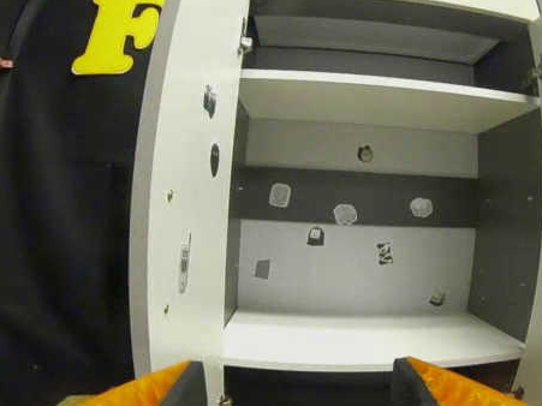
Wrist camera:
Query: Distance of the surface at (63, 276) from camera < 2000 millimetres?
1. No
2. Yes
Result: 2. Yes
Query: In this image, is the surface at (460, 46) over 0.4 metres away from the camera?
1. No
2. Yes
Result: 2. Yes
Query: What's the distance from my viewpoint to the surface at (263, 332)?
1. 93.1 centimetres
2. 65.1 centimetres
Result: 2. 65.1 centimetres
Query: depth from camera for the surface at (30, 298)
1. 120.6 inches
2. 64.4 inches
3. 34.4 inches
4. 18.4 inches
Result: 3. 34.4 inches
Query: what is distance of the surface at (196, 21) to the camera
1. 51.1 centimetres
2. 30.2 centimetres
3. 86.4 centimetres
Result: 2. 30.2 centimetres
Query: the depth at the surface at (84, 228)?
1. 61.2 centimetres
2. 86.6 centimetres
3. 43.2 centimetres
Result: 2. 86.6 centimetres
